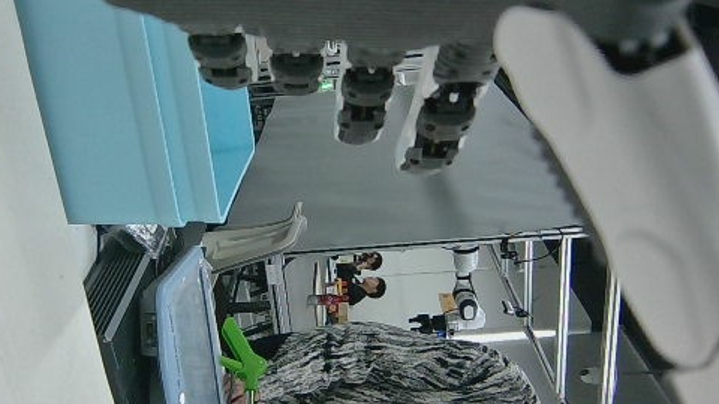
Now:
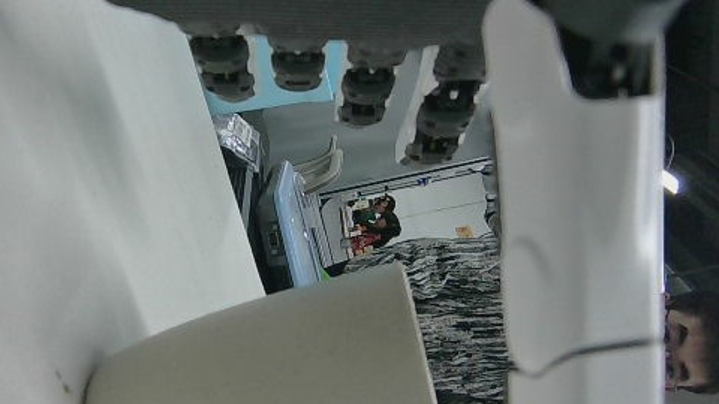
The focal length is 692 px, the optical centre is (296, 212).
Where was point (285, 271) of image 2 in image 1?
[156, 361]
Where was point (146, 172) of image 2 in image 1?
out of view
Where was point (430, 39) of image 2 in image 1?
on the gripper
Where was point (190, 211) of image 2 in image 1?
out of view
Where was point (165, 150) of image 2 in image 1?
out of view
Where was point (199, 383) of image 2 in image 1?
out of view
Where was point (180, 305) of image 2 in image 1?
out of view
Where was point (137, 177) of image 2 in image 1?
out of view
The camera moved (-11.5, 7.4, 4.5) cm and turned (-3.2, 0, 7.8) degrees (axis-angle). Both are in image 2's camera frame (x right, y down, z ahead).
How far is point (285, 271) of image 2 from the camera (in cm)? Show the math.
In image 1: (156, 361)
Lens distortion: small
Without the rotation = (156, 361) rotated by (3.2, 0, -7.8) degrees = (176, 338)
Shift in x = 176 − 285 = -109 px
Pixels from centre = 176 − 296 = -120 px
Depth = (focal length × move right − pixels from centre × move ahead) / shift = (692 × (-11.5) − (-120) × 4.5) / (-109) = (-7958 − (-540)) / (-109) = -7418 / (-109) = 68.1 cm
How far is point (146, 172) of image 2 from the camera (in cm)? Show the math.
In image 1: out of view, so can't triangulate
Estimated depth ≈ 32.5 cm
